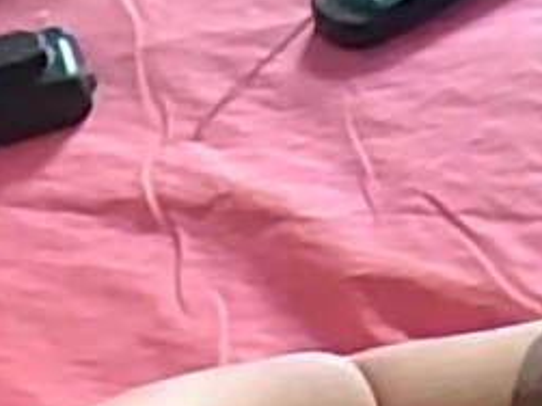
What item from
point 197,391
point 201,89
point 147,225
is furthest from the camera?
point 201,89

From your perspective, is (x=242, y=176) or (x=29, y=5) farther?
(x=29, y=5)

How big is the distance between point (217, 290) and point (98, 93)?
0.138 m

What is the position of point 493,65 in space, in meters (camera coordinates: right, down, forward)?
(0.087, -0.054, 0.600)

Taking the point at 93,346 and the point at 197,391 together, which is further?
the point at 93,346

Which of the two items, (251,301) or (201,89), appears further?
(201,89)

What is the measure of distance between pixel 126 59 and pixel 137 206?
0.345 feet

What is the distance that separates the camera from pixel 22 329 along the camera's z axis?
536 millimetres

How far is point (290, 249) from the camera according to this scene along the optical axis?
0.542 meters

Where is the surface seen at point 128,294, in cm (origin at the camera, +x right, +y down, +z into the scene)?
(-4.9, 3.2, 53.6)

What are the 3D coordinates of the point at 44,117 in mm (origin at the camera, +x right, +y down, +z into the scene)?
(-91, -34, 627)

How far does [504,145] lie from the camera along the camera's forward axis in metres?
0.561

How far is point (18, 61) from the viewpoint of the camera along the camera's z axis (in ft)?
2.047

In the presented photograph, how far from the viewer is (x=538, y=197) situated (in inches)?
21.00

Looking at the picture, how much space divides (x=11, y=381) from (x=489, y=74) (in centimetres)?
21.8

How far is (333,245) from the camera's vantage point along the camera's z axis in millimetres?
538

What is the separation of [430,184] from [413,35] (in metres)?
0.103

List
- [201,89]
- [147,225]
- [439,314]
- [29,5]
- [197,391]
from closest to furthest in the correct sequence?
[197,391]
[439,314]
[147,225]
[201,89]
[29,5]

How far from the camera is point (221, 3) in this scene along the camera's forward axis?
0.675m

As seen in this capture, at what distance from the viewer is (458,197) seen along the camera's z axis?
542mm

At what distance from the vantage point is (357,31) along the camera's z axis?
63.8 cm

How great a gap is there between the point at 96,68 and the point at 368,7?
11.7 centimetres

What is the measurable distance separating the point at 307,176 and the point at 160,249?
6.2cm
